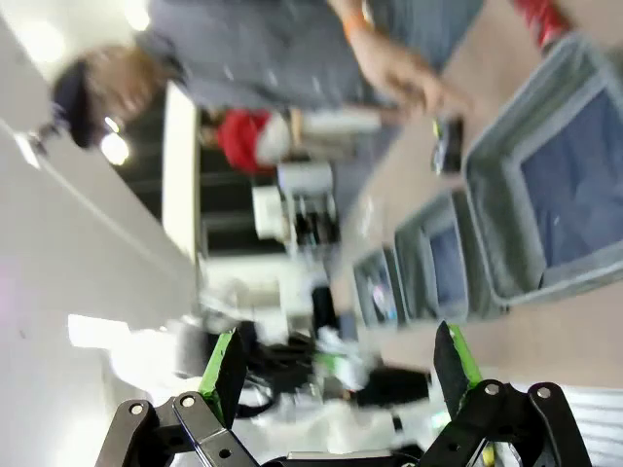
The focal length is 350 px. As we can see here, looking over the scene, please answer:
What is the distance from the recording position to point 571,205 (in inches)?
14.38

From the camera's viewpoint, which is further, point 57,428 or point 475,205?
point 57,428

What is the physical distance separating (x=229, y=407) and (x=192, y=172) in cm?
550.2

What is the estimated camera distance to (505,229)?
0.47m

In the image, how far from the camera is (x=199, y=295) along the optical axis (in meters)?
5.64

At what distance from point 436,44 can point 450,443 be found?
800 millimetres

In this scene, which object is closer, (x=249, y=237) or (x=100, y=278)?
(x=100, y=278)

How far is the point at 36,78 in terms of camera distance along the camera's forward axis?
1.57 meters

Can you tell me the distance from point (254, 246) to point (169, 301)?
198.3cm

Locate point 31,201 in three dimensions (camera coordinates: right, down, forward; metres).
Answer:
(-1.645, -0.233, 1.665)

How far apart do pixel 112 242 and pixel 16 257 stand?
1305 millimetres

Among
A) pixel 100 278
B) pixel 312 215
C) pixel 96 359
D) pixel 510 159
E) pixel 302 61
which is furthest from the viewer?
pixel 312 215

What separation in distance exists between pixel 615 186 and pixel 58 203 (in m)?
2.63

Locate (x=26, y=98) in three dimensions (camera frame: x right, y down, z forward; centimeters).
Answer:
(-165.4, -83.5, 150.1)

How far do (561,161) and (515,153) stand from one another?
0.298 feet

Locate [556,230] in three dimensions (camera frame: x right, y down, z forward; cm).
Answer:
(32.9, -1.5, 39.8)

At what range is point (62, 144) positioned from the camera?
2.00m

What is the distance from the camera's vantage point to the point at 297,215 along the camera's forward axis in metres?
5.29

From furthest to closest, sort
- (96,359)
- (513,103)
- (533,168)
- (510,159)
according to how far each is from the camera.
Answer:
(96,359) > (510,159) > (533,168) > (513,103)

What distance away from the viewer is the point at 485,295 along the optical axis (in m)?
0.52

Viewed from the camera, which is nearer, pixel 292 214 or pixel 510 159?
pixel 510 159

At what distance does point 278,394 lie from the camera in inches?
15.18

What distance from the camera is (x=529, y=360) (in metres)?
0.47
